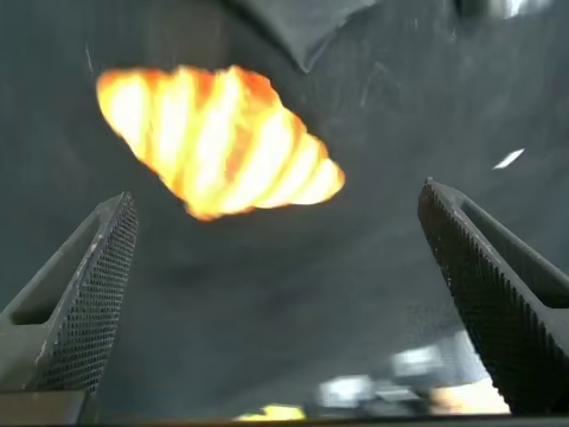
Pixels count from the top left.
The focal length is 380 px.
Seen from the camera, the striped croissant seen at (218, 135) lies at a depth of 7 inches.
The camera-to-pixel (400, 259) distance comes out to 14 inches.
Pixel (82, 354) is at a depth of 3 inches.
